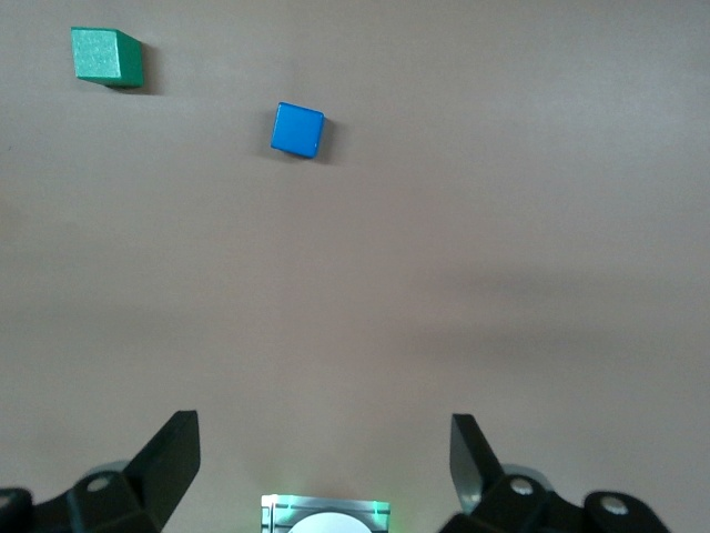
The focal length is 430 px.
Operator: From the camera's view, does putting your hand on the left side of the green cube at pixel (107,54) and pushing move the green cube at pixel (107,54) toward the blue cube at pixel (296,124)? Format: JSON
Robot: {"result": "yes"}
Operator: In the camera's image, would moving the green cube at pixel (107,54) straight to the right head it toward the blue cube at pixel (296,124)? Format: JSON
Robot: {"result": "yes"}
